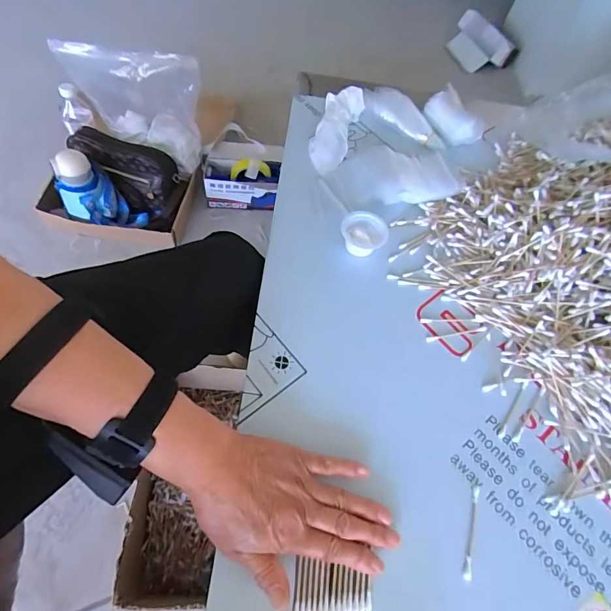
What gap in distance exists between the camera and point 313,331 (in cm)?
43.8

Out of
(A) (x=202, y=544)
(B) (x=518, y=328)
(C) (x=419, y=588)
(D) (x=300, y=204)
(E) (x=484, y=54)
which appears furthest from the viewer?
(E) (x=484, y=54)

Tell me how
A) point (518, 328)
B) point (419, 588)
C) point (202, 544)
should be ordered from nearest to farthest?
point (419, 588) < point (518, 328) < point (202, 544)

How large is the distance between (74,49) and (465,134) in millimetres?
749

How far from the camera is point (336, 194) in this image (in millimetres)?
516

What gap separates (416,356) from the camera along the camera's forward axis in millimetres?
424

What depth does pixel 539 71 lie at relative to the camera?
4.700 ft

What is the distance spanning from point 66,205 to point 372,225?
0.763 meters

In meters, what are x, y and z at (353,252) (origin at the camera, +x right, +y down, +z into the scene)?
(0.057, -0.063, 0.471)

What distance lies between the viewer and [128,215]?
0.975 metres

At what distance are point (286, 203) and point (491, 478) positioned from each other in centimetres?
38.3

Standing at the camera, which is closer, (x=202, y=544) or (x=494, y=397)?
(x=494, y=397)

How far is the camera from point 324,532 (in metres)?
0.319

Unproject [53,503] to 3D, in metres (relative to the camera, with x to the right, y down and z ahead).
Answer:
(-0.455, 0.357, 0.721)

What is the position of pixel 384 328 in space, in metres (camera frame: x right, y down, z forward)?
(0.086, 0.025, 0.436)

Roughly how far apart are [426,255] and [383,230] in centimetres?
6.2

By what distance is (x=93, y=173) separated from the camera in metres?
0.891

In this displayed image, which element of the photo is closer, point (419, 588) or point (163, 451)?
point (163, 451)

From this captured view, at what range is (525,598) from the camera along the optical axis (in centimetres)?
32.6

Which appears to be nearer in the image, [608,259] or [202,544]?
[608,259]

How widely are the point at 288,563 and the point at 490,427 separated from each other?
0.226 m

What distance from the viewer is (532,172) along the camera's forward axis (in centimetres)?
52.8

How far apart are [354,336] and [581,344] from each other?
232 millimetres
